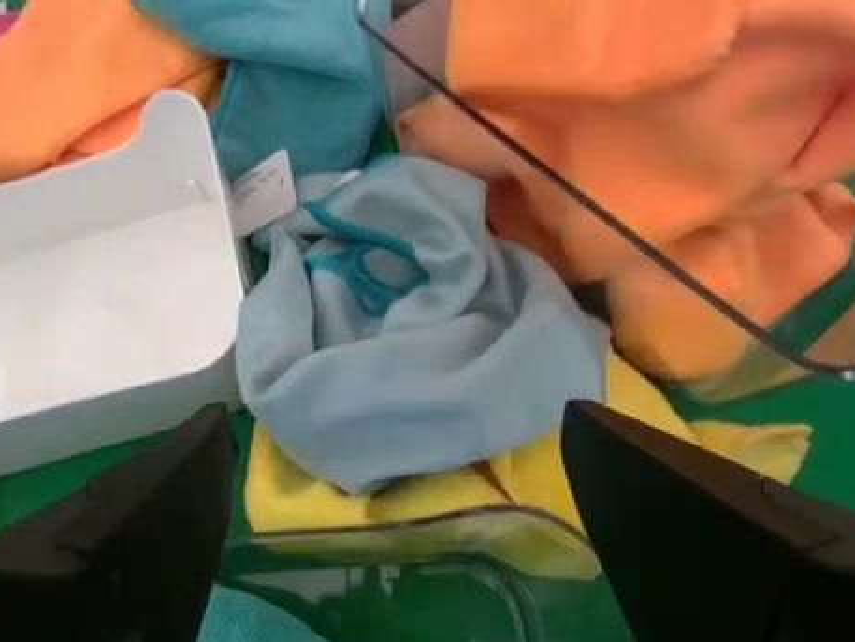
Camera-relative depth: does the pale blue towel at (395, 356) move closer or farther to get to the white tray at (4, 328)?
Answer: Farther.
The white tray at (4, 328) to the right of the gripper?
Answer: No.
Horizontal direction for moving the pale blue towel at (395, 356) to the white tray at (4, 328)? (left/right)
Answer: Left.
